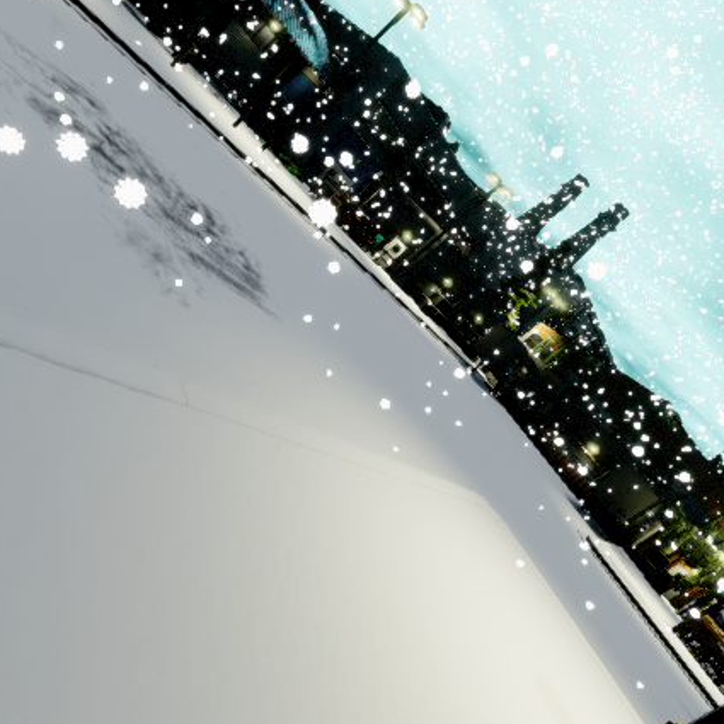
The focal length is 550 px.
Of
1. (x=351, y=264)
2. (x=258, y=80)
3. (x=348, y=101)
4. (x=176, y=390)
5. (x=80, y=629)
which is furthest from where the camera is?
(x=258, y=80)

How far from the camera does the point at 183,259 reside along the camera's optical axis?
8.27 meters

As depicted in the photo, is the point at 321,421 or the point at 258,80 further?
the point at 258,80

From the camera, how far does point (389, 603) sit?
5.94 m

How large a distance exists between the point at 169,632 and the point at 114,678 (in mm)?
480

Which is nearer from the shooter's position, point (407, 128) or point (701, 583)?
point (407, 128)

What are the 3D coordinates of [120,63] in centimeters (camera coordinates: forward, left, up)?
(1428, 696, 858)

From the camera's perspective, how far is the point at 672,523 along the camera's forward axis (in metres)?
45.9

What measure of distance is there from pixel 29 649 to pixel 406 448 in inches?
378

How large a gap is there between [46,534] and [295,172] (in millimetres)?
33653

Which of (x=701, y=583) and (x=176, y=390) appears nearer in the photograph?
(x=176, y=390)

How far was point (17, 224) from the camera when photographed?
5088 millimetres

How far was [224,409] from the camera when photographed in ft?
18.2

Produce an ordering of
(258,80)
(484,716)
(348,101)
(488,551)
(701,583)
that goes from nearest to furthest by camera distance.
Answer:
(484,716), (488,551), (348,101), (258,80), (701,583)

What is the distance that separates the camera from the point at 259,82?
128 feet

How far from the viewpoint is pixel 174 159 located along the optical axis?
12.1 metres

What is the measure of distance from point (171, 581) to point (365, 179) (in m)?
41.0

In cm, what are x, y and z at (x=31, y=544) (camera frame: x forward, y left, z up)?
(288, 177, -96)

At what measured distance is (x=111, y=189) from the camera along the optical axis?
25.3 ft

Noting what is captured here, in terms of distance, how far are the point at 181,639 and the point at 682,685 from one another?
919 inches

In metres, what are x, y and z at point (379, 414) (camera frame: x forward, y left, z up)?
(11.85, -0.31, -1.06)

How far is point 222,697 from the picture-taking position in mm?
3366

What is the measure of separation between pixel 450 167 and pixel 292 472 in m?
43.5
